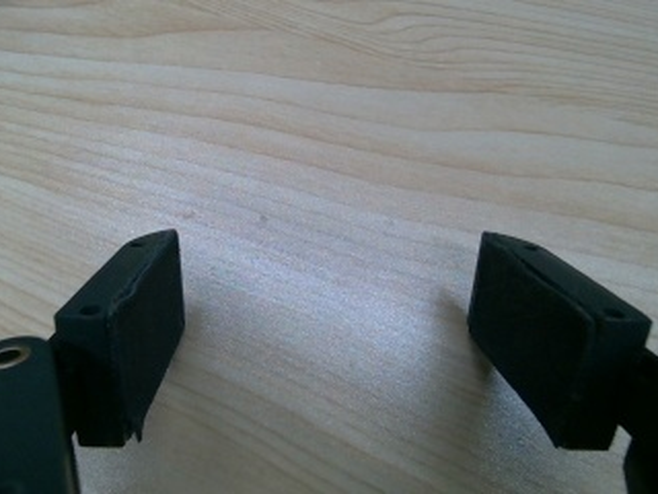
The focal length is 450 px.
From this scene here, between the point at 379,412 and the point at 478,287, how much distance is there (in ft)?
0.11

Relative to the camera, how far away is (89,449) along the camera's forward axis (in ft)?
0.29

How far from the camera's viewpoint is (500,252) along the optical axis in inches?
3.31

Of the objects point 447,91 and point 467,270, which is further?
point 447,91

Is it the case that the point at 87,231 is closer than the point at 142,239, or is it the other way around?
the point at 142,239

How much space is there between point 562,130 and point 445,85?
0.122 ft

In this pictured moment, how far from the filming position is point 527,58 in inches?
6.07

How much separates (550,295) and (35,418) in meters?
0.07

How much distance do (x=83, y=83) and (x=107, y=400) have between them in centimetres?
11.5

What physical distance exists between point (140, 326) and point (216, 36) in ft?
0.39

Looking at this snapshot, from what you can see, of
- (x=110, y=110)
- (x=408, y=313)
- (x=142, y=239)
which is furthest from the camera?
(x=110, y=110)

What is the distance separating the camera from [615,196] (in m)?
0.13

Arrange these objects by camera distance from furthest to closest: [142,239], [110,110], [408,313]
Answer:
1. [110,110]
2. [408,313]
3. [142,239]

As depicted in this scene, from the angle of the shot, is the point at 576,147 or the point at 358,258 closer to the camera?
the point at 358,258

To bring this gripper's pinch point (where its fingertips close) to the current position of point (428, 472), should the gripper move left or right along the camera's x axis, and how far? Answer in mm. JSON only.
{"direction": "right", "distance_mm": 21}

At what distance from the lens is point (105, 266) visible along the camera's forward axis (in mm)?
71

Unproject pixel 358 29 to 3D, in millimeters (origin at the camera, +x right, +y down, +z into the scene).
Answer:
(10, -76, 156)

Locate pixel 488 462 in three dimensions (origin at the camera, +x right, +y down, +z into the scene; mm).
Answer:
(32, 44, 93)

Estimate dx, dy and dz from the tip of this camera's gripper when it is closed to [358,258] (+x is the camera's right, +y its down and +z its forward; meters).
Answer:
(0.008, -0.004, 0.001)

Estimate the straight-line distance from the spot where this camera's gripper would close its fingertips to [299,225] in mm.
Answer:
15

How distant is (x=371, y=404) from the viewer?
0.317 ft

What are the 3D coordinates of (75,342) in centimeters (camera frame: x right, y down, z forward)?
(-3.5, 1.3, 5.9)

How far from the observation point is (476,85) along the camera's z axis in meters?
0.15

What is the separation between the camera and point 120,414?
62 millimetres

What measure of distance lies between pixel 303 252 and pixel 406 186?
0.04 meters

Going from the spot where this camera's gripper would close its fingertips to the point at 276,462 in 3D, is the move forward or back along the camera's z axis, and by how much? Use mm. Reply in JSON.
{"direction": "back", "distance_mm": 23}

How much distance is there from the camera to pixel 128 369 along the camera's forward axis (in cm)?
6.3
